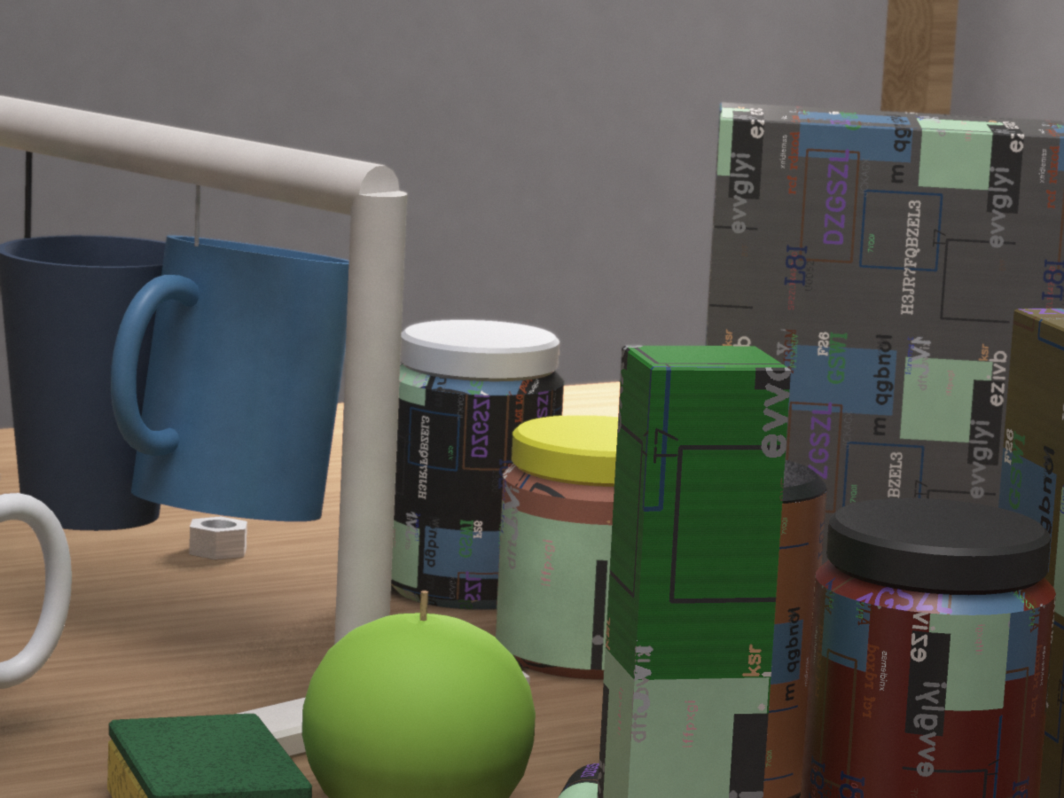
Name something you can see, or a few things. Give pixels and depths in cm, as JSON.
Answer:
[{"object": "cup", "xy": [74, 371], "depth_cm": 134.1}, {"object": "jar", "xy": [462, 450], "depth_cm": 143.8}]

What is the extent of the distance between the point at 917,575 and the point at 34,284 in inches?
18.33

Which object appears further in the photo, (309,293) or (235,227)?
(235,227)

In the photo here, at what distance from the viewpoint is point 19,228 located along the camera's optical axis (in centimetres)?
505.7

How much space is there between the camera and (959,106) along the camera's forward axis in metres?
4.19

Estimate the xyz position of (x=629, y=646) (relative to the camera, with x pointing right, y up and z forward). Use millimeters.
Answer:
(30, -76, 1011)

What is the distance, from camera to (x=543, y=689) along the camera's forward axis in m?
1.34

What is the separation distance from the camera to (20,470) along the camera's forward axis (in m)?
1.37

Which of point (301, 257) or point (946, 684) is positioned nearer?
point (946, 684)

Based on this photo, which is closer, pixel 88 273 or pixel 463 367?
pixel 88 273

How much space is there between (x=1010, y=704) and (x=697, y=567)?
0.363 feet

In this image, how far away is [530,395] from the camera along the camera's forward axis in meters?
1.44

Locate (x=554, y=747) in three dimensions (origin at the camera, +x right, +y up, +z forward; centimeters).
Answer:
(0.9, -13.4, 126.7)

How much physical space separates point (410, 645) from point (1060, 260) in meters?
0.43

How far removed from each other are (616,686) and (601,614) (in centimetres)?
32.2

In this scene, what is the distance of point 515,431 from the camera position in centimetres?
137.3

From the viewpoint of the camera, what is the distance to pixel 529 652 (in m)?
1.36

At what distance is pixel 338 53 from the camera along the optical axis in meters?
4.69
